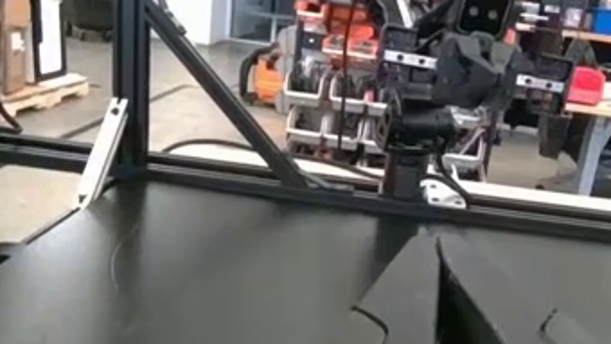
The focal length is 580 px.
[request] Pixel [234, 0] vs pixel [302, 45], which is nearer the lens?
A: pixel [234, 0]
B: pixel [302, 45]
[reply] B: pixel [302, 45]
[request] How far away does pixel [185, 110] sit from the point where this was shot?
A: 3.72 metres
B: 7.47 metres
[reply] A: 3.72 metres
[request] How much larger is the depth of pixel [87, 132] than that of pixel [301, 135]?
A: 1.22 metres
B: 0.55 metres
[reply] A: 1.22 metres
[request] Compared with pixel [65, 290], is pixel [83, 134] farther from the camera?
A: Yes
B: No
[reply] A: Yes
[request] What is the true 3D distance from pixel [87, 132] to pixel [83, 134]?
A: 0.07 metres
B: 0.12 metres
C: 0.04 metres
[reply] C: 0.04 metres
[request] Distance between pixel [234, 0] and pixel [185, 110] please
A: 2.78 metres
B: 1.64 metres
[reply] B: 1.64 metres
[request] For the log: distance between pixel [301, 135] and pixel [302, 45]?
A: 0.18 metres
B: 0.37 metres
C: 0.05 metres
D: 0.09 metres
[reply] B: 0.37 metres
